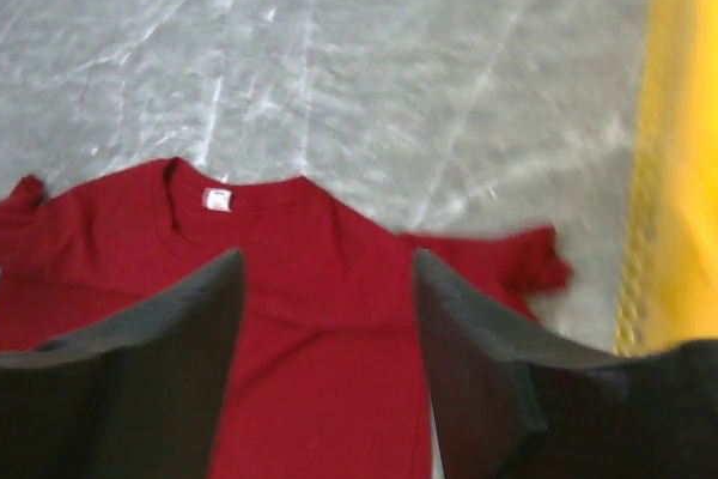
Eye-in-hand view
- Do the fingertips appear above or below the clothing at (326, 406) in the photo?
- above
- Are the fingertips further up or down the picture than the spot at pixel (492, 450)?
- up
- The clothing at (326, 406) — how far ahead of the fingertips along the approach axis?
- ~37 mm
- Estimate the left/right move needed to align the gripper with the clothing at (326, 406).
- left by 10 mm
